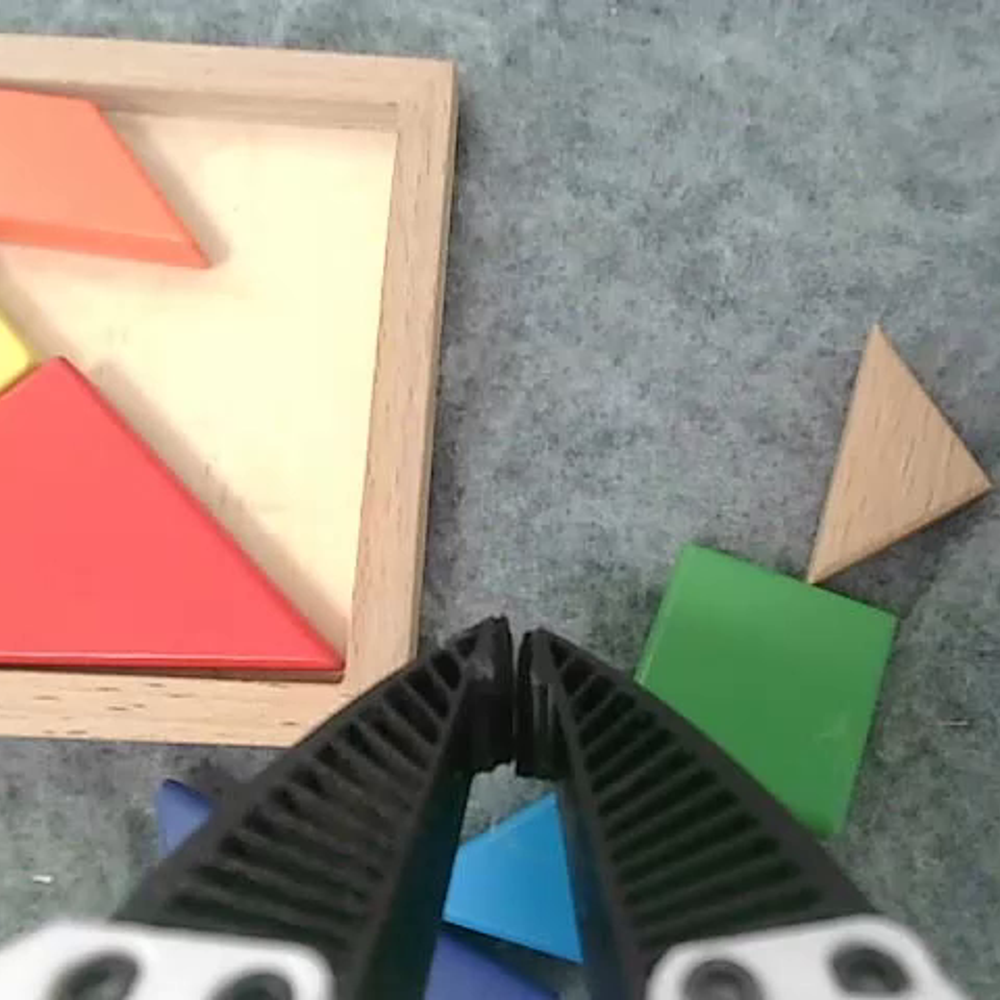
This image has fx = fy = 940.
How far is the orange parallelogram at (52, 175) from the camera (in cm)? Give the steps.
Actual size ≈ 2.7 cm
Endpoints: (43, 247), (64, 96)
Size in pixels = √((64 - 43)² + (247 - 96)²) = 152 px
Distance = focal length · actual size / size in pixels = 940 · 2.7 / 152 = 16.7 cm
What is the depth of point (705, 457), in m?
0.17
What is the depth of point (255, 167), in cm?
17.5
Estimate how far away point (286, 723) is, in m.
0.14
